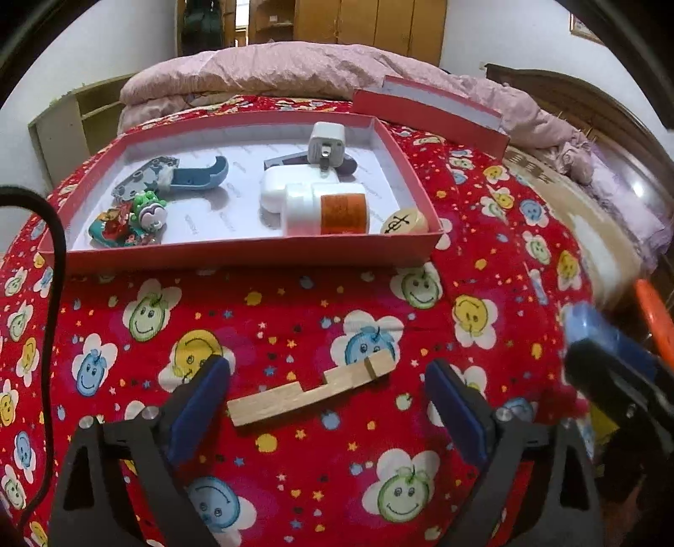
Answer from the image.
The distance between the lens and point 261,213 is 16.9cm.
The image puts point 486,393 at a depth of 11.4cm.
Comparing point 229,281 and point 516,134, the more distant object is point 516,134.
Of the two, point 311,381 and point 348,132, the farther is point 348,132.
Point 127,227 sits 13.2cm from the camera.
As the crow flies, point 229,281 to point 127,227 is 8.7cm.
